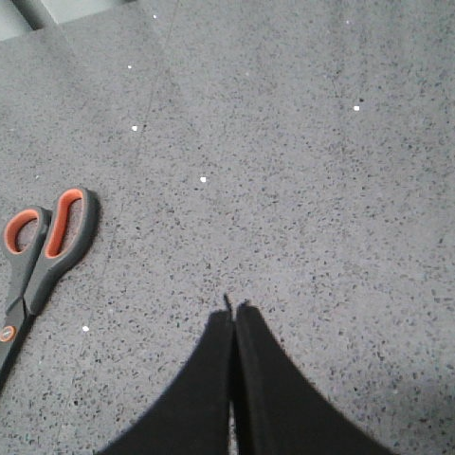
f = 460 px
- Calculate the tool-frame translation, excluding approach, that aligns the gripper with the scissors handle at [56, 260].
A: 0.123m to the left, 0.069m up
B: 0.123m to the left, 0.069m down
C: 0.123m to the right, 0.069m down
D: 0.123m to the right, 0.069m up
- B
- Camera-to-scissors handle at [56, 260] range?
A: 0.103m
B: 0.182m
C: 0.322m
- C
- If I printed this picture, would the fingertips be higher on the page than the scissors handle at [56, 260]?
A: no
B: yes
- A
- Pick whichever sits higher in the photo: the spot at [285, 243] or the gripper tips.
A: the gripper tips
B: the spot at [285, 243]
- B
